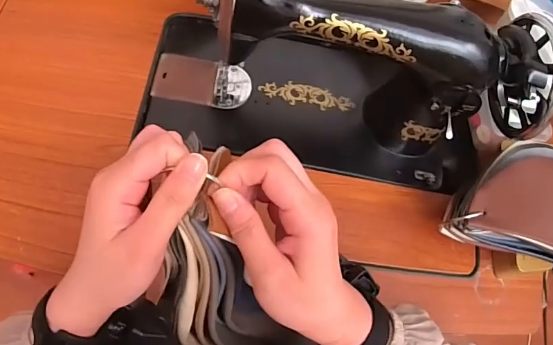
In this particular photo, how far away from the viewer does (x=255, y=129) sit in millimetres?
519

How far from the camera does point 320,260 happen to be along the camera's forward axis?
0.816 feet

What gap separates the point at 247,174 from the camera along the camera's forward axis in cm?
24.5

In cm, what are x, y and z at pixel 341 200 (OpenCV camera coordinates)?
(7.4, 3.1, 48.2)

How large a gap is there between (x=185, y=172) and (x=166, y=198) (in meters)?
0.018

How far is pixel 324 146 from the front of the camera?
52.4cm

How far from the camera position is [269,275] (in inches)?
9.46

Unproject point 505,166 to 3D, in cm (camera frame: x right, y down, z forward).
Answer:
(25.7, -0.4, 42.4)

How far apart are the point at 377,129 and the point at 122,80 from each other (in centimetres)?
31.4

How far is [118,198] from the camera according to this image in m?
0.221

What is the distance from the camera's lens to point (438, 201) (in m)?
0.496

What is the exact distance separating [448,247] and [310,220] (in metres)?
0.306

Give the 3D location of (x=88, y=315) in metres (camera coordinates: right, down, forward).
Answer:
(-0.112, 0.090, 0.234)

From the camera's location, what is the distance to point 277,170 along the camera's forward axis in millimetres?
242

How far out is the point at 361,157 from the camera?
1.755ft
